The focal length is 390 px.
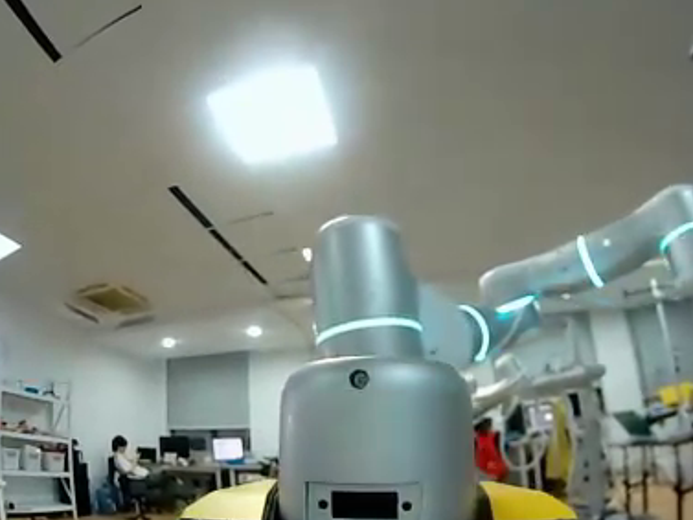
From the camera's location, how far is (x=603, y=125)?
2.059 metres

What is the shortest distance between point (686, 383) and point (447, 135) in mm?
4129

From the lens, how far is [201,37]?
155.9 centimetres

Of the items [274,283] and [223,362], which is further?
[223,362]

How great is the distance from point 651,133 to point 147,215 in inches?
146.22

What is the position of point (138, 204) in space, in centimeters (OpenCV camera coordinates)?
(-152.3, -44.9, 256.1)

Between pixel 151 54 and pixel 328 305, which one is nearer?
pixel 328 305

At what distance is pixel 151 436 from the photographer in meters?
5.082

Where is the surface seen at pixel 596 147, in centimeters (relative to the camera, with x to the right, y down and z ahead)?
(170.6, -86.0, 225.3)

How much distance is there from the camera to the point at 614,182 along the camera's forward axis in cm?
256.8

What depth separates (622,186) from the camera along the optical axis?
102.35 inches

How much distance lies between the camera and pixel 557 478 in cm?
329.5

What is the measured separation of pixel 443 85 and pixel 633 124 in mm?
1369

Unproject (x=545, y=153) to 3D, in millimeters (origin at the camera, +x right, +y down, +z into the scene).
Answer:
(1326, -778, 2362)

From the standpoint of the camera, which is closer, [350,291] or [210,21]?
[350,291]

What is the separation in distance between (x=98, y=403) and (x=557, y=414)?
600.5 centimetres

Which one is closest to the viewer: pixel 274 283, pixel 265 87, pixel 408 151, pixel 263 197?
pixel 265 87

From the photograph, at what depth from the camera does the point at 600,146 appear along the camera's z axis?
87.96 inches

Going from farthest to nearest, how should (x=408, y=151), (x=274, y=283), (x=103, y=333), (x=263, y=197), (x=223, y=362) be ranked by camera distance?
1. (x=223, y=362)
2. (x=103, y=333)
3. (x=274, y=283)
4. (x=263, y=197)
5. (x=408, y=151)

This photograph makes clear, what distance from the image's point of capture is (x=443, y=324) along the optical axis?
426mm

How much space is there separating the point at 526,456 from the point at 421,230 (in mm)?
3046

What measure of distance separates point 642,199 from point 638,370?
2443mm

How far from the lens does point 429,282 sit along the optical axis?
4.088m
